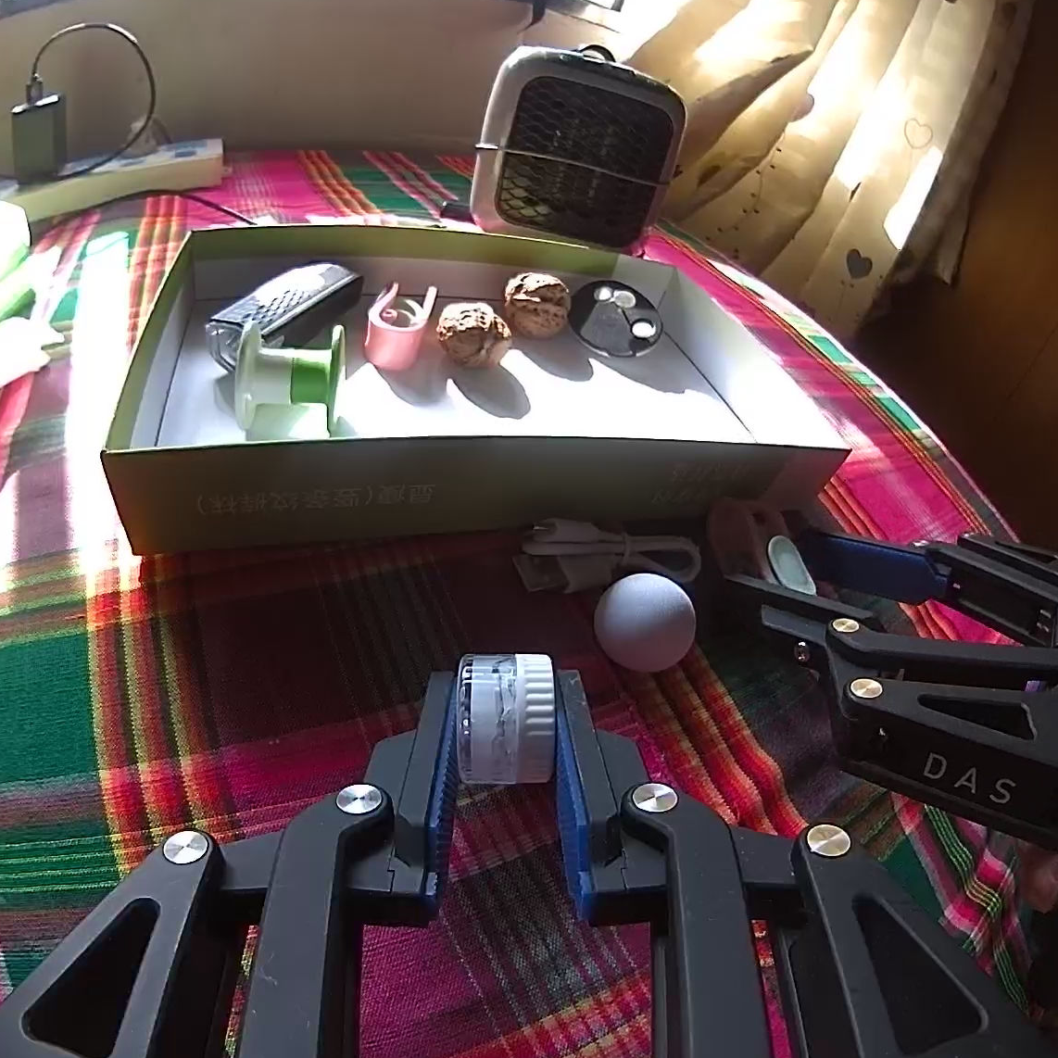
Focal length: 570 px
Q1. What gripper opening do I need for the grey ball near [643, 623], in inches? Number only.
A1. 1.0

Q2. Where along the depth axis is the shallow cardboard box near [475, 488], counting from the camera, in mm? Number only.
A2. 145

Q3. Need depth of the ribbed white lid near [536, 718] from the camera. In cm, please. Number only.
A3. 10.1

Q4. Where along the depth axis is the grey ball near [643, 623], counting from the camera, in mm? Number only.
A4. 133

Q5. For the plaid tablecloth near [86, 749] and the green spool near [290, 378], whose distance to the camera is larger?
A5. green spool

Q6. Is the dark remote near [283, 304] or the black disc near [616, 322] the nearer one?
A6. dark remote

